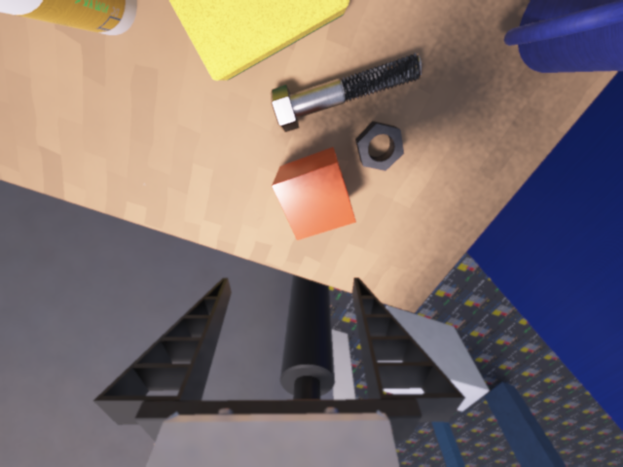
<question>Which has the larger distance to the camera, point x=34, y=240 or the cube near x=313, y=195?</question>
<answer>point x=34, y=240</answer>
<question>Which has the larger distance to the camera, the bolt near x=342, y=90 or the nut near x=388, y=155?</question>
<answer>nut</answer>
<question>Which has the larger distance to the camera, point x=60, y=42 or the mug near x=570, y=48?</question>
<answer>point x=60, y=42</answer>
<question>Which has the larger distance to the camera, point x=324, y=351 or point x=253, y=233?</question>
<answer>point x=324, y=351</answer>
